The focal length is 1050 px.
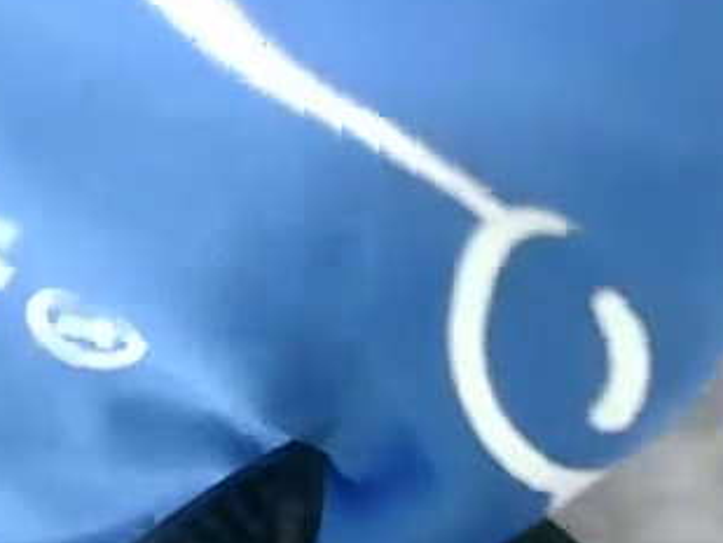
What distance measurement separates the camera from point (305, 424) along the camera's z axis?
0.409ft

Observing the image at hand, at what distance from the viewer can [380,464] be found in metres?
0.12

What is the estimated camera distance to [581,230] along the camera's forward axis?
99mm

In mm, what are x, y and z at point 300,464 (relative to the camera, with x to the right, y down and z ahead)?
(-7, 23, 125)

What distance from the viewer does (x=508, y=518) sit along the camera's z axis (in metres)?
0.12

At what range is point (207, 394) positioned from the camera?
12.7 centimetres

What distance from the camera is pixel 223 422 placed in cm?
12.9

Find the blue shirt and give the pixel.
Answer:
(253, 97)

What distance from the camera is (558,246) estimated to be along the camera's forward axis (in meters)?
0.10

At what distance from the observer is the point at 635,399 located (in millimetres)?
109

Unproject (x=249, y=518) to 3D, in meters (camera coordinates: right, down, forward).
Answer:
(-0.012, 0.027, 0.114)
